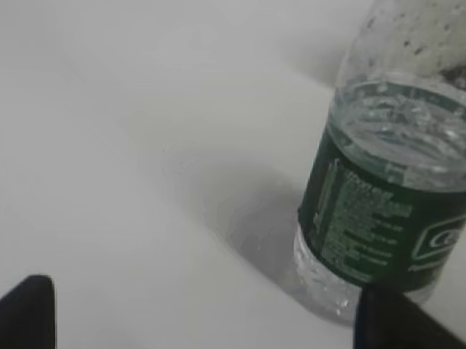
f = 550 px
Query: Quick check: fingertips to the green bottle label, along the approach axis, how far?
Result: 2.7 inches
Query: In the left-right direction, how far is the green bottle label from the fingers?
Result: Right 2.2 inches
